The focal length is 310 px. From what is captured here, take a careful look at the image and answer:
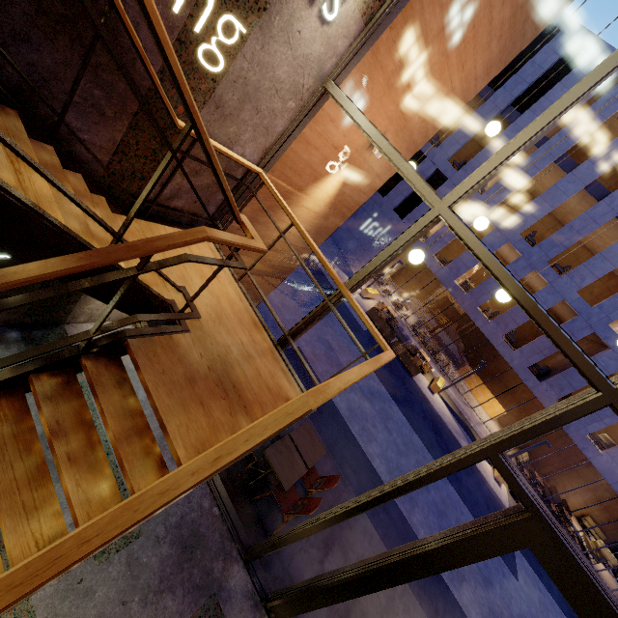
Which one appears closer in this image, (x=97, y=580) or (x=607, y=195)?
(x=97, y=580)

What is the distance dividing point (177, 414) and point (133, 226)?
2.10 meters

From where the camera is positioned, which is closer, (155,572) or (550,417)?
(550,417)

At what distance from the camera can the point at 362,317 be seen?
3.18 metres

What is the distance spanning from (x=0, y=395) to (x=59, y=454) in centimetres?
59

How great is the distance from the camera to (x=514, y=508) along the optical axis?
2762 millimetres

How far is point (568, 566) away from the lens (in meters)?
2.50

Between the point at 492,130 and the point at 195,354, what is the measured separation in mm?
4830

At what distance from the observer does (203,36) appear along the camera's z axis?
2500 mm

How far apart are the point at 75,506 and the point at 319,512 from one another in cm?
481

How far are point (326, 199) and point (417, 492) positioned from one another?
881 centimetres

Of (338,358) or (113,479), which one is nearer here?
(113,479)

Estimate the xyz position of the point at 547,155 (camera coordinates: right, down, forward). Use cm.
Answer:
(1236, -795, 1605)

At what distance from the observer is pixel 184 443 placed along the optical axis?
7.20 ft

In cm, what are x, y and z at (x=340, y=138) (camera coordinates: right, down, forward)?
(44, -241, 437)

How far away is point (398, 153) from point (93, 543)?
11.5ft

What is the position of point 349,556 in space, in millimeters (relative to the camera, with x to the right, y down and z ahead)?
(711, 4396, 5484)

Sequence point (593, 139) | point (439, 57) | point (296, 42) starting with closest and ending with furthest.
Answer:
point (296, 42) < point (439, 57) < point (593, 139)

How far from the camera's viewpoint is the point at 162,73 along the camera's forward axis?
2562mm

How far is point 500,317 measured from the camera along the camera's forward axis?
56.4ft

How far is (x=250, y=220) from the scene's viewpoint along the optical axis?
15.7ft

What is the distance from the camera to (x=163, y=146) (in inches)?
121

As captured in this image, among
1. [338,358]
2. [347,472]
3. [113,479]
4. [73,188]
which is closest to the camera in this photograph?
[113,479]
